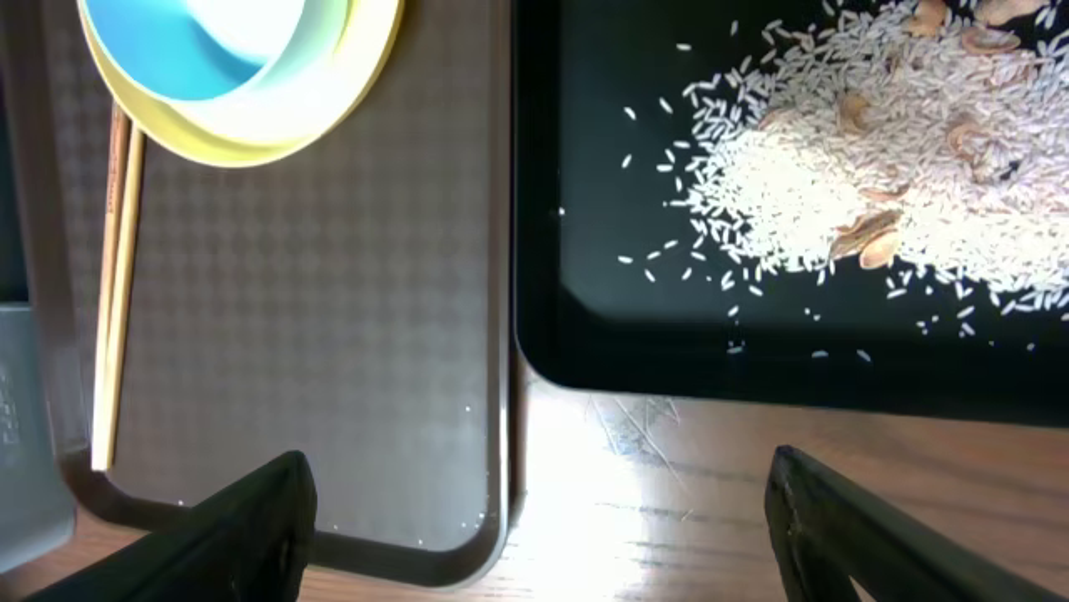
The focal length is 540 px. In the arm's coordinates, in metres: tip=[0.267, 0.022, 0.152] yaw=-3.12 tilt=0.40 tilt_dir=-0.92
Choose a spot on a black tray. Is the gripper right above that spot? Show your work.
Black tray: at (618, 333)
Going straight down, the gripper lands at: (615, 337)
Offset right in the image ≈ 0.002 m
Offset up in the image ≈ 0.001 m
Image right, in the arm's axes = (cos(yaw), sin(yaw)) = (cos(-3.12), sin(-3.12)) = (-1.000, -0.022)
Image up, in the arm's axes = (-sin(yaw), cos(yaw)) = (0.022, -1.000)
Move = offset right × image right + offset up × image up = 0.002 × (-1.000, -0.022) + 0.001 × (0.022, -1.000) = (-0.002, -0.001) m
New position = tip + move = (0.267, 0.022) + (-0.002, -0.001) = (0.265, 0.021) m
Distance to move = √((-0.002)² + (-0.001)²) = 0.002 m
Lined up (within 0.02 m)? 0.002 < 0.02, so yes
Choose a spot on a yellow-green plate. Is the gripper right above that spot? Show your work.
Yellow-green plate: at (176, 126)
Going straight down, the gripper lands at: (615, 337)
Offset right in the image ≈ -0.231 m
Offset up in the image ≈ 0.103 m
Image right, in the arm's axes = (cos(yaw), sin(yaw)) = (cos(-3.12), sin(-3.12)) = (-1.000, -0.022)
Image up, in the arm's axes = (-sin(yaw), cos(yaw)) = (0.022, -1.000)
Move = offset right × image right + offset up × image up = -0.231 × (-1.000, -0.022) + 0.103 × (0.022, -1.000) = (0.233, -0.098) m
New position = tip + move = (0.267, 0.022) + (0.233, -0.098) = (0.500, -0.076) m
Distance to move = √(0.233² + (-0.098)²) = 0.253 m
Lined up (within 0.02 m)? 0.253 ≥ 0.02, so no
